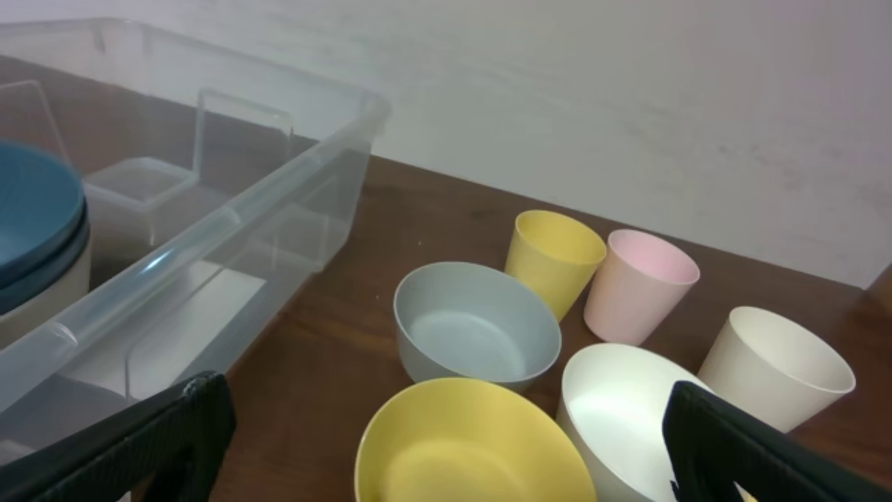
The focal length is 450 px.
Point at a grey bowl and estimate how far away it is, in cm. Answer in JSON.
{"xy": [478, 326], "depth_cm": 36.6}
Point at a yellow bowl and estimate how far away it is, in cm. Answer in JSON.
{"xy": [463, 444], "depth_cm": 27.0}
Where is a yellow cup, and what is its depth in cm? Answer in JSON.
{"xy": [552, 229], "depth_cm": 39.2}
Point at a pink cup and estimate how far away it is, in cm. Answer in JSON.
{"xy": [646, 278], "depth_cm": 34.1}
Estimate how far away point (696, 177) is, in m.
0.575
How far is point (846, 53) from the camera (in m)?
0.485
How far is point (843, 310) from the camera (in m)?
0.553
